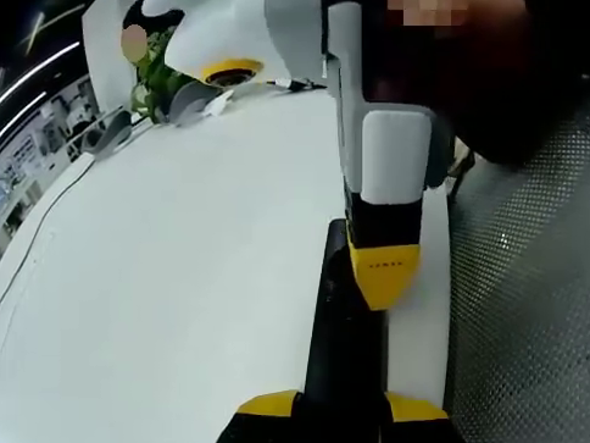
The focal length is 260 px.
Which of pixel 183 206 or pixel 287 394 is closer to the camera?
pixel 287 394

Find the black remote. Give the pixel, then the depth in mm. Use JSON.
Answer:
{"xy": [343, 342], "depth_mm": 117}

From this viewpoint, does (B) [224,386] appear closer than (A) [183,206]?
Yes

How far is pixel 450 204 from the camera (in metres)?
0.200

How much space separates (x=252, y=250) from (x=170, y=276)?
7.3 centimetres

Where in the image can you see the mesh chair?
[586,319]

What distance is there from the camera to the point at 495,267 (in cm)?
11.3

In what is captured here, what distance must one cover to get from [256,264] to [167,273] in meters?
0.079

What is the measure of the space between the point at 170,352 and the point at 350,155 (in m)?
0.158

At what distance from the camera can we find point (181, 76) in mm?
480

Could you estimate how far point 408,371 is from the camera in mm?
108

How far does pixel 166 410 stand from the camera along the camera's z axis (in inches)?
4.38

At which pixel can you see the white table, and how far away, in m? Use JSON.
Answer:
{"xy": [172, 293], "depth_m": 0.175}

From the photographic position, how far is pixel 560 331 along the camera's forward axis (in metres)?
0.055

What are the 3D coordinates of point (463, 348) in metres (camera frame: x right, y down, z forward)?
(0.094, 0.070, 0.109)

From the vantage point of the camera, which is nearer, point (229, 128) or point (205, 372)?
point (205, 372)

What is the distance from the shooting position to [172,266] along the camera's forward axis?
0.641 feet

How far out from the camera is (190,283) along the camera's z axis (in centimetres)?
17.9

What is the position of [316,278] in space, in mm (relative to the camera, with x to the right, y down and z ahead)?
(14, 37, 165)

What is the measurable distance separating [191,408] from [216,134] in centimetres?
38.1
